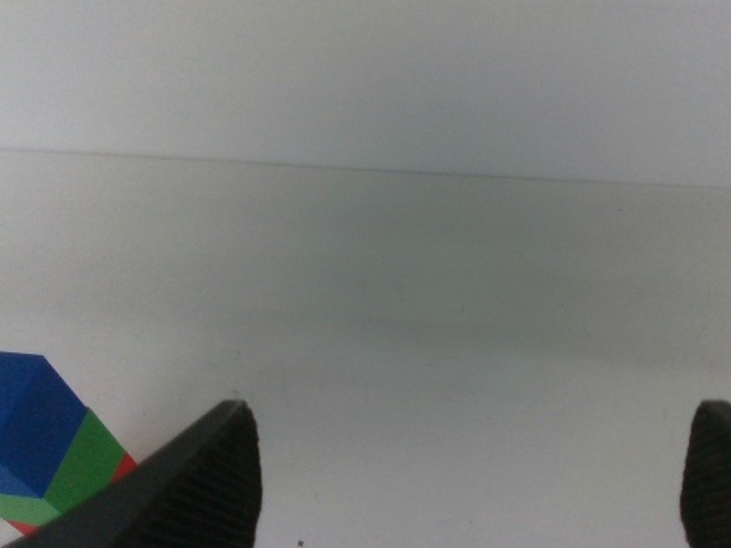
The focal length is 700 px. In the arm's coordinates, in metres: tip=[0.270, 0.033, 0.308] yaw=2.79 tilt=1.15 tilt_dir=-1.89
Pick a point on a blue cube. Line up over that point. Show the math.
Blue cube: pixel (11, 410)
Where the gripper would land: below the image
Error right in the image ≈ -0.211 m
Error up in the image ≈ 0.123 m
Image right, in the arm's axes = (cos(yaw), sin(yaw)) = (cos(2.79), sin(2.79)) = (-0.939, 0.344)
Image up, in the arm's axes = (-sin(yaw), cos(yaw)) = (-0.344, -0.939)
Move = error right × image right + error up × image up = -0.211 × (-0.939, 0.344) + 0.123 × (-0.344, -0.939) = (0.156, -0.188) m
Target = tip + move = (0.270, 0.033) + (0.156, -0.188) = (0.426, -0.155) m
Length of the move = √(0.156² + (-0.188)²) = 0.244 m
Already lined up (within 0.02 m)? 0.244 ≥ 0.02, so no
